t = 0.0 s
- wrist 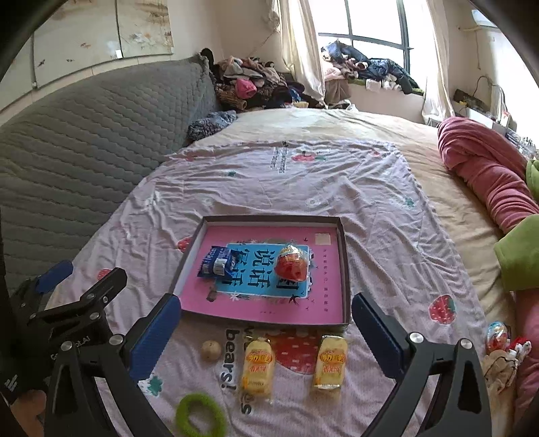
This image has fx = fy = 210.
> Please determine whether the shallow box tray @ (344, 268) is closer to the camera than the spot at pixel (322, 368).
no
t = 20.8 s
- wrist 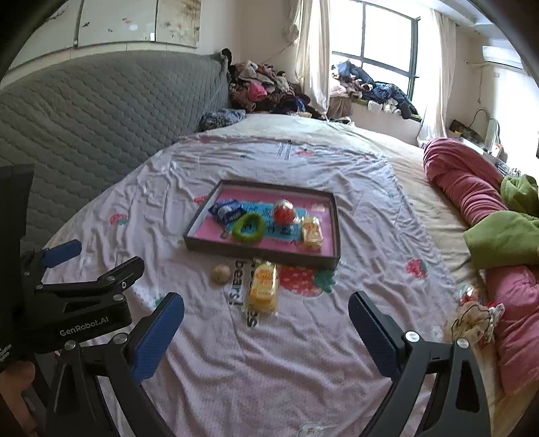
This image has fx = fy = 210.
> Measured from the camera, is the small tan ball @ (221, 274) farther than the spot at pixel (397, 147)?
no
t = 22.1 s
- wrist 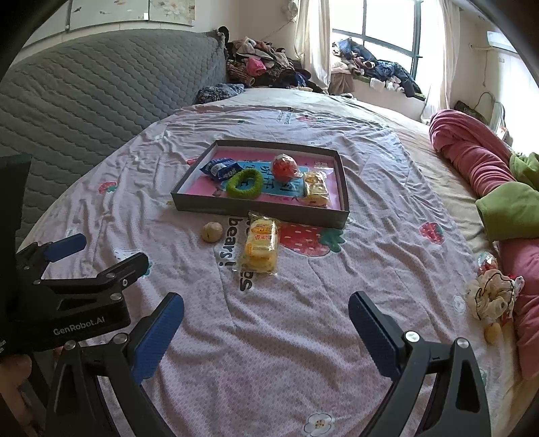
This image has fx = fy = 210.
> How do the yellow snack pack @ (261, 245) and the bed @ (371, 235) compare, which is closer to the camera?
yellow snack pack
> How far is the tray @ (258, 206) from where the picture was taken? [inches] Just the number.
12.7
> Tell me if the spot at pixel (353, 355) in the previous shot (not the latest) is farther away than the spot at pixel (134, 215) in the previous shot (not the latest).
no
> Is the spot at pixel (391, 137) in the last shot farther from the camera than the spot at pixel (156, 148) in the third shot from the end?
no
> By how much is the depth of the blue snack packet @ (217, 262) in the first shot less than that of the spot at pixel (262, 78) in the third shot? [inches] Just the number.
41.1
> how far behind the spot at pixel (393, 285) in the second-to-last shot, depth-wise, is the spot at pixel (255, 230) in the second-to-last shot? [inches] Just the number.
4.4
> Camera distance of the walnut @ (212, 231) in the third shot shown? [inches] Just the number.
11.6
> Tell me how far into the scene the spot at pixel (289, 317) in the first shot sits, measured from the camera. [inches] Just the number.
12.1
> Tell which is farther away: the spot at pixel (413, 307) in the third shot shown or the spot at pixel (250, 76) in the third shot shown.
spot at pixel (250, 76) in the third shot shown
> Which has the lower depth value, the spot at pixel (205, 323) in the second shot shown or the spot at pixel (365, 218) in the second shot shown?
spot at pixel (205, 323) in the second shot shown
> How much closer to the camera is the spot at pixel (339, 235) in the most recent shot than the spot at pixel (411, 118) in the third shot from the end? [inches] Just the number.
63.4
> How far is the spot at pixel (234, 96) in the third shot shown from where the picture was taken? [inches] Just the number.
45.2
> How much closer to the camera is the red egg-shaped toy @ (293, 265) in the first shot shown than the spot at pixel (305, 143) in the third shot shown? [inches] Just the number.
7.8
